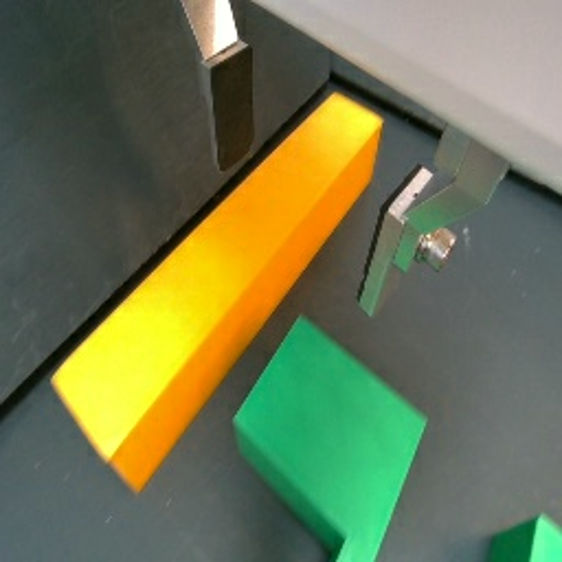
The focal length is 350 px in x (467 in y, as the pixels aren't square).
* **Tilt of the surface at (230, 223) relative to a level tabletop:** 2 degrees
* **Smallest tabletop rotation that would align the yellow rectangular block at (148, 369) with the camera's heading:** 36 degrees
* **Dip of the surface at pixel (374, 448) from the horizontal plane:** 1 degree
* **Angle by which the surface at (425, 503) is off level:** 0 degrees
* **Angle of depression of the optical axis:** 52 degrees
